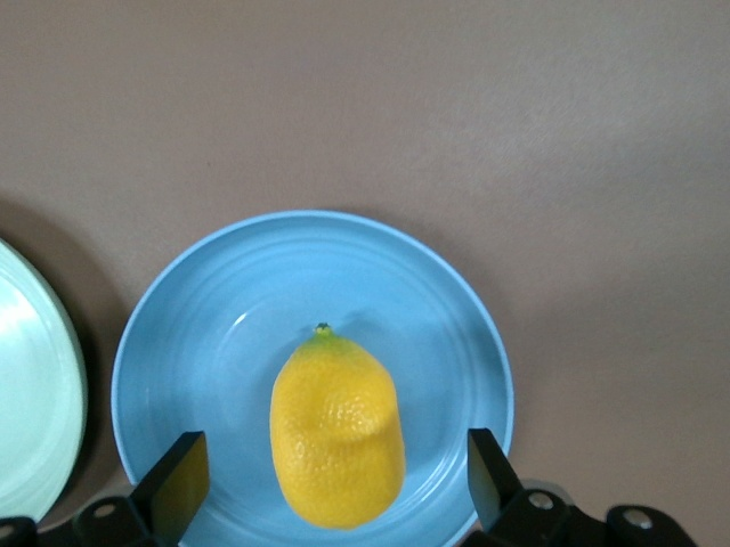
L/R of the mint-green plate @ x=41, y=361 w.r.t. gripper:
left
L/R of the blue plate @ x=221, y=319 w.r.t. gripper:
left
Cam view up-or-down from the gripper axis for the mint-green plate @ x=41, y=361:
up
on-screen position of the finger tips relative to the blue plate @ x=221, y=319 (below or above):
below
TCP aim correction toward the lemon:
left: 0.1 cm / down: 1.1 cm
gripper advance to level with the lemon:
0.9 cm
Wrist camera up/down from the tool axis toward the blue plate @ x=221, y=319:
up
